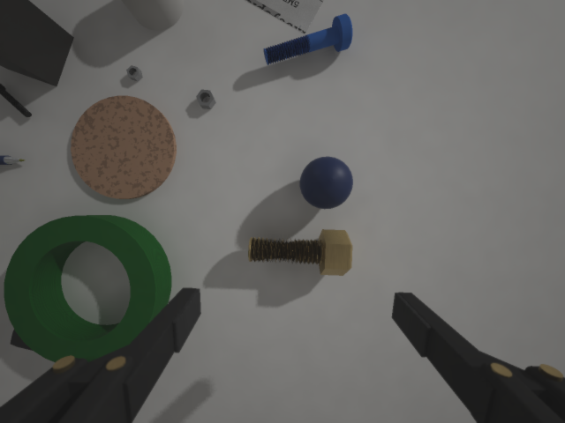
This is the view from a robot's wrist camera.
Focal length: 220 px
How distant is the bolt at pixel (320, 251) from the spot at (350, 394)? Around 13.4 centimetres.
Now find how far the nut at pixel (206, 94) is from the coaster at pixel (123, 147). Around 8.2 centimetres.
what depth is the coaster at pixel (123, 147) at Around 18.4 centimetres.
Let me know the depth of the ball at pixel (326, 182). Around 14.9 centimetres.
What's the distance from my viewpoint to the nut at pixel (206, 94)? Around 18.5 centimetres.
